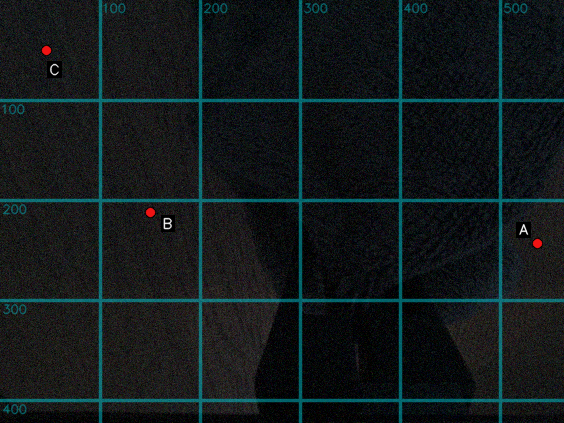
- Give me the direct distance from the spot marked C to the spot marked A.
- Close to 293 millimeters.
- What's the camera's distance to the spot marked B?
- 202 millimeters.
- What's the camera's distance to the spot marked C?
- Approximately 160 millimeters.
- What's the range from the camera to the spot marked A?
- The camera is 246 millimeters from the spot marked A.
